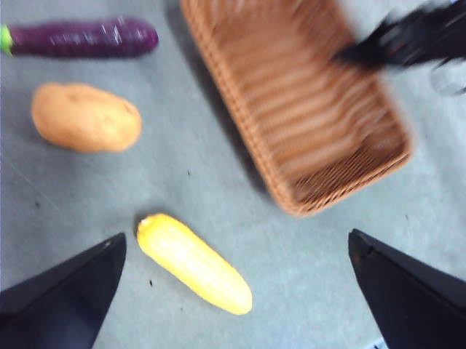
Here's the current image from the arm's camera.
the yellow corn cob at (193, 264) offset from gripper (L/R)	4.1 centimetres left
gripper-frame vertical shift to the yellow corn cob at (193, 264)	11.1 centimetres down
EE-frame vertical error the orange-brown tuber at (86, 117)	1.8 centimetres up
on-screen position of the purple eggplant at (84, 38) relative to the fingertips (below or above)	above
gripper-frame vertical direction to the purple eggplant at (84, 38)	up
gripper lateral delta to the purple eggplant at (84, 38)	15.8 centimetres left
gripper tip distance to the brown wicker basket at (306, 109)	37.3 centimetres
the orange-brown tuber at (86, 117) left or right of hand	left
